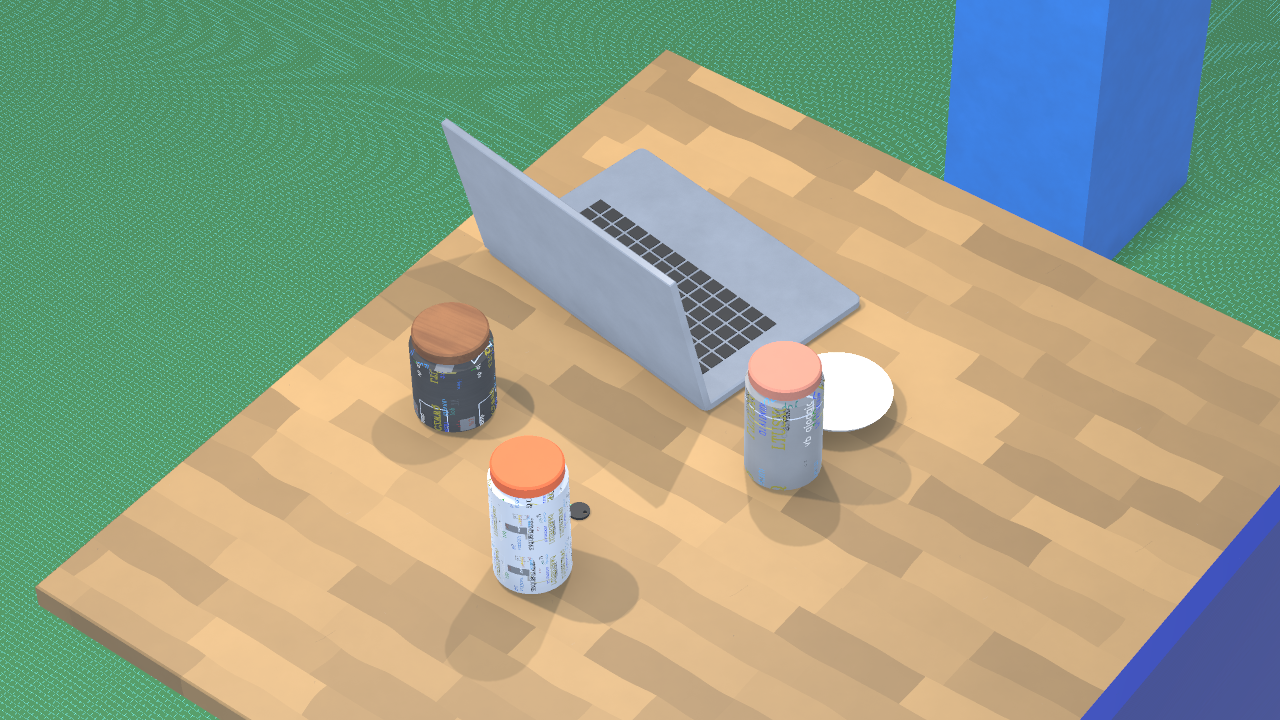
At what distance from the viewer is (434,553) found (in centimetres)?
317.7

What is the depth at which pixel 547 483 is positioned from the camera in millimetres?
3038

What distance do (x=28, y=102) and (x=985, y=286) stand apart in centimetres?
203.1

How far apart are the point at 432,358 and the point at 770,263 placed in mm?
415

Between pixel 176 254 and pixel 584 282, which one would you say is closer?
pixel 584 282

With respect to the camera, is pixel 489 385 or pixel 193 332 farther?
pixel 193 332

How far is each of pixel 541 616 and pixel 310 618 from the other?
0.713ft

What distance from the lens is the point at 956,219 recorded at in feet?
11.497

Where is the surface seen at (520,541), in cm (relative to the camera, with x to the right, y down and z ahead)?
(-11.1, 16.8, 308.0)

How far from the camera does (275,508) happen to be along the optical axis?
322.1 cm

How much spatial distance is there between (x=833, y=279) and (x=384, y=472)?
0.518 meters

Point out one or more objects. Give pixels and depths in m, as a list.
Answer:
- bowl [853,391]: 3.319 m

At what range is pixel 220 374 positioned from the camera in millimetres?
4565

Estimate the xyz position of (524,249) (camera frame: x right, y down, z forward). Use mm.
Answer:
(-118, -113, 3382)

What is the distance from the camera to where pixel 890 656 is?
307.9cm

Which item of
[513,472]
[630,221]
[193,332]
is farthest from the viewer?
[193,332]

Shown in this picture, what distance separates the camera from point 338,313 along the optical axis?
4.648m

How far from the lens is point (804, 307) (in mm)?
3395
